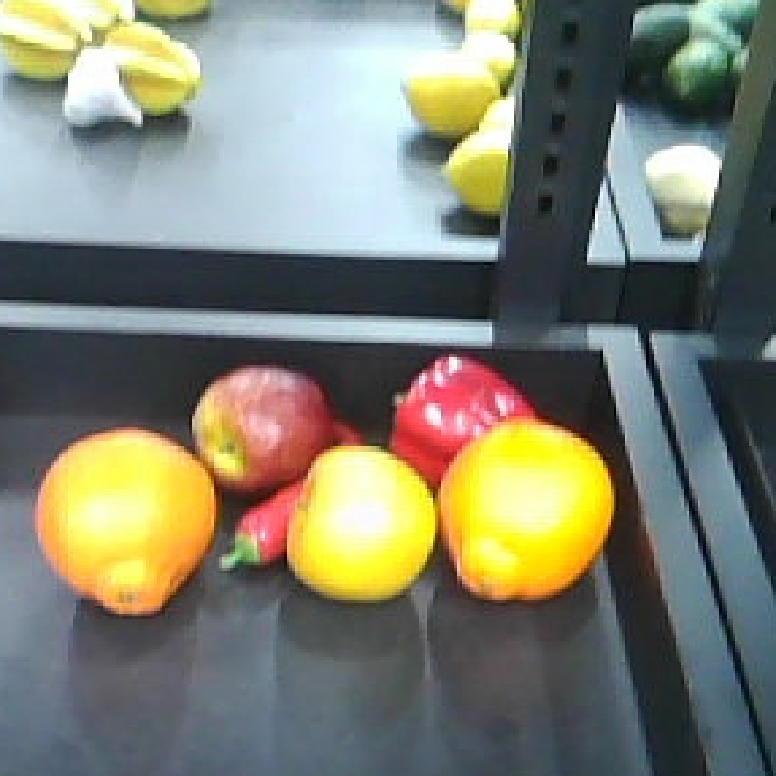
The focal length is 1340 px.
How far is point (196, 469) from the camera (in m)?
0.711
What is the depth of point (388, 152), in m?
1.154
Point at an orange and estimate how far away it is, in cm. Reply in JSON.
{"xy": [128, 498], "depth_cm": 67.9}
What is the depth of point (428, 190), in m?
1.108
